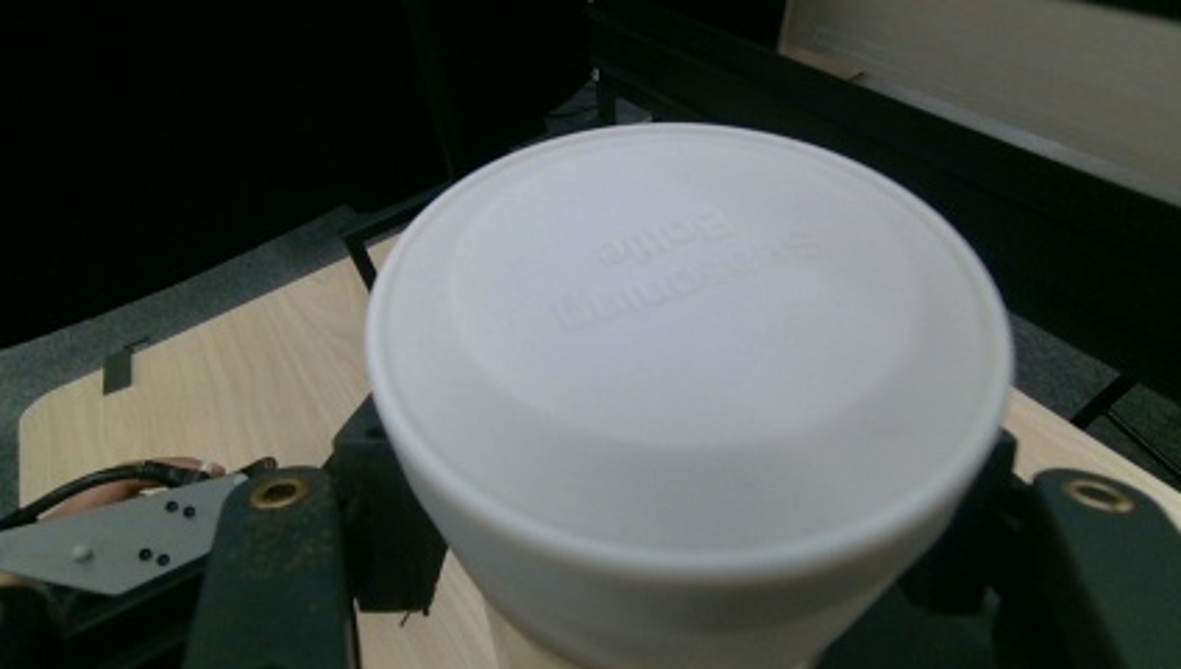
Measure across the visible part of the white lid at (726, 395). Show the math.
Actual size: about 6.8 cm
Edge pixels: (374, 395), (1006, 395)
Size in pixels = 1006 - 374 = 632 px
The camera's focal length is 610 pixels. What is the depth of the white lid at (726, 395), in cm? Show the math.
Depth = focal length * actual size / size in pixels = 610 * 6.8 / 632 = 6.6 cm
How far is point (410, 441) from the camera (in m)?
0.063
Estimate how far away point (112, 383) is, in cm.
47.2
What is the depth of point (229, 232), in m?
1.271
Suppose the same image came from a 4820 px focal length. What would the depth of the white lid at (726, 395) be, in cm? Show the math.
Depth = focal length * actual size / size in pixels = 4820 * 6.8 / 632 = 51.9 cm
